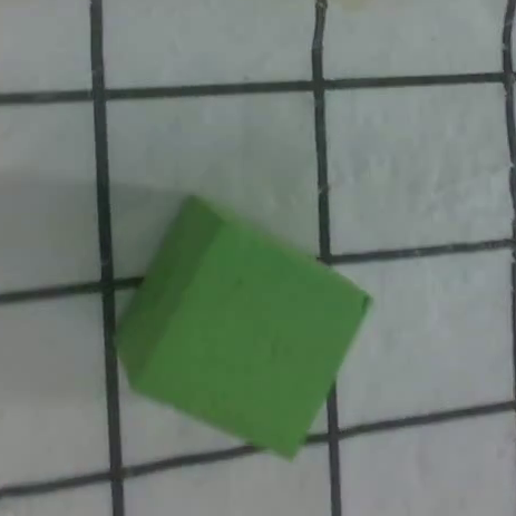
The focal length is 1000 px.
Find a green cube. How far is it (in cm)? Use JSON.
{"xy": [240, 322], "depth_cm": 18.7}
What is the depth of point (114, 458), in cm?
21.7
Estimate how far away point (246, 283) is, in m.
0.187
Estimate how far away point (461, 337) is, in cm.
24.4
